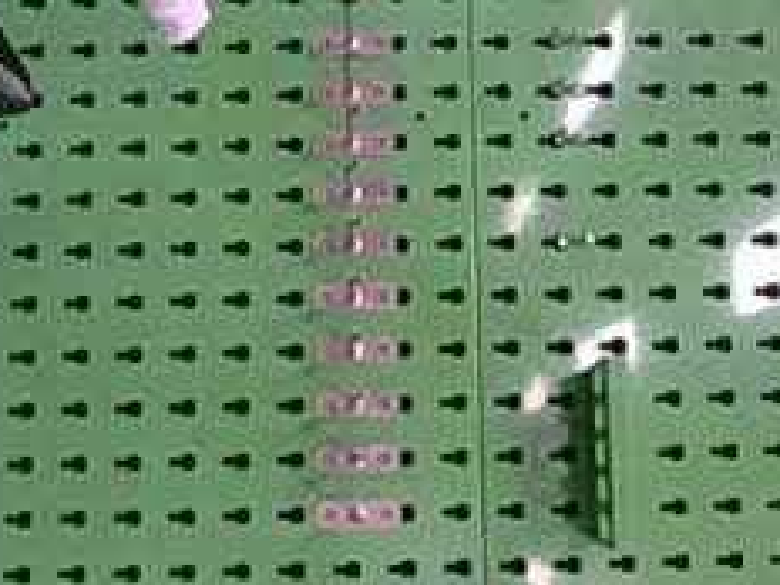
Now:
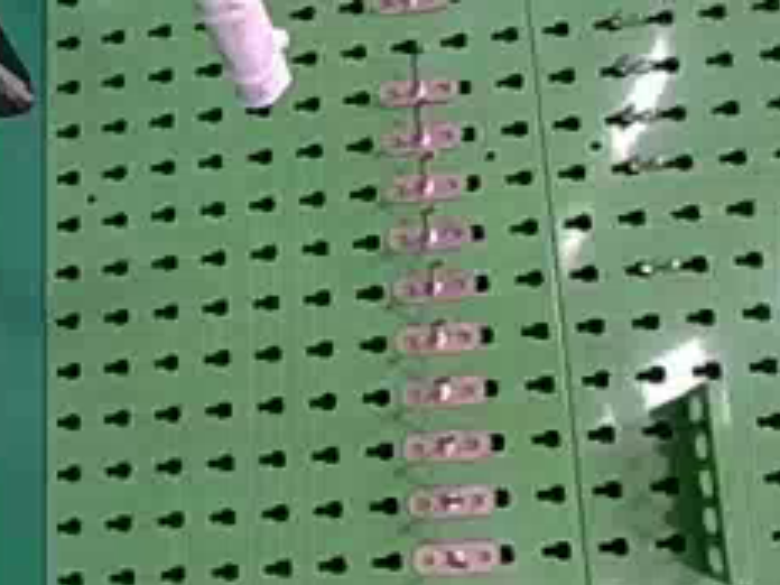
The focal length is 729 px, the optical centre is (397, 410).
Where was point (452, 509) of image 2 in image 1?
[358, 466]
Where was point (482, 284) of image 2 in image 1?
[402, 245]
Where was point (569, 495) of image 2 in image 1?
[472, 459]
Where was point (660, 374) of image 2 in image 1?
[568, 347]
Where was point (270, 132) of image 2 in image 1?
[197, 72]
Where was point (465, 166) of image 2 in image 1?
[394, 125]
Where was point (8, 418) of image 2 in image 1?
out of view
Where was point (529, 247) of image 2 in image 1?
[451, 211]
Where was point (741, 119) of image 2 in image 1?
[665, 102]
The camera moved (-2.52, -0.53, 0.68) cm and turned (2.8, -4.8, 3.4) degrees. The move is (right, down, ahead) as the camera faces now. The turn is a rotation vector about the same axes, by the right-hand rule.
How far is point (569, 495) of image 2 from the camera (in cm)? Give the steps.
In image 1: (472, 459)
Lens distortion: small
Corrected for the turn = (472, 459) rotated by (-2.8, 4.8, -3.4) degrees = (539, 489)
Disparity in x = 539 - 569 = -30 px
Pixels from centre = 539 - 397 = 142 px
Depth = (focal length × move right - pixels from centre × move ahead) / disparity = (729 × (-2.52) - 142 × 0.68) / (-30) = (-1837.08 - 96.56) / (-30) = -1933.64 / (-30) = 64.5 cm
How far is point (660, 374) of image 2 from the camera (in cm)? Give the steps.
In image 1: (568, 347)
Lens distortion: small
Corrected for the turn = (568, 347) rotated by (-2.8, 4.8, -3.4) degrees = (630, 370)
Disparity in x = 630 - 660 = -30 px
Pixels from centre = 630 - 397 = 233 px
Depth = (focal length × move right - pixels from centre × move ahead) / disparity = (729 × (-2.52) - 233 × 0.68) / (-30) = (-1837.08 - 158.44) / (-30) = -1995.52 / (-30) = 66.5 cm
